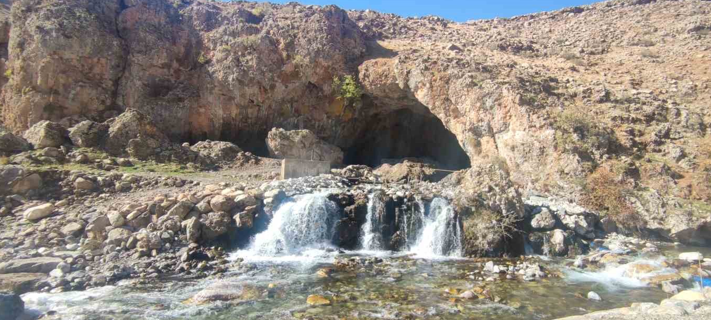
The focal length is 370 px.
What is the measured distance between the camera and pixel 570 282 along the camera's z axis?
8542 millimetres

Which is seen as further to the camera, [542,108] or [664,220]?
[542,108]

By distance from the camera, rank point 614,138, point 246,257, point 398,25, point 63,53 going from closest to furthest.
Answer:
point 246,257, point 614,138, point 63,53, point 398,25

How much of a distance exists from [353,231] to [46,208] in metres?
9.40

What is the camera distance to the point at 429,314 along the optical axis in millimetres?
6641

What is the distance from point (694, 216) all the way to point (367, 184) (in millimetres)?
11556

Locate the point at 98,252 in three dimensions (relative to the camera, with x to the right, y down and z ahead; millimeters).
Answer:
(-6705, 2418, 9992)

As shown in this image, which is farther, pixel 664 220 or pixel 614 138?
pixel 614 138

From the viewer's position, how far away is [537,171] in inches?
608

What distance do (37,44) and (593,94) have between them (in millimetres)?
26520

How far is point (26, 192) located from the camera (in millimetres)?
12714

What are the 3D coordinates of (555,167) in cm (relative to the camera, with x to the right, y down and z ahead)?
(829, 30, 1490)

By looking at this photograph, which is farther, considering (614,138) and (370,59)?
(370,59)

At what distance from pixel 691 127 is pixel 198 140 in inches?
947

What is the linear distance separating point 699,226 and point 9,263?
1915cm

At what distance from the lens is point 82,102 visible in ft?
62.7

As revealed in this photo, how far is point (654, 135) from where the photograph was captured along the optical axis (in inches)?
579

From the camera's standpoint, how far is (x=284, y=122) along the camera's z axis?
22419 millimetres

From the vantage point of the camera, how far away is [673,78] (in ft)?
58.6

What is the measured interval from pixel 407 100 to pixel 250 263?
48.7 feet

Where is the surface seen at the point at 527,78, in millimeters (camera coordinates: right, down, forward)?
(8769, -4119, 18509)

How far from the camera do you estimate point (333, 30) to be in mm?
22646

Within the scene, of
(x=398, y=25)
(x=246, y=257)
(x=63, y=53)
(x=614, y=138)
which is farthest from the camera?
(x=398, y=25)
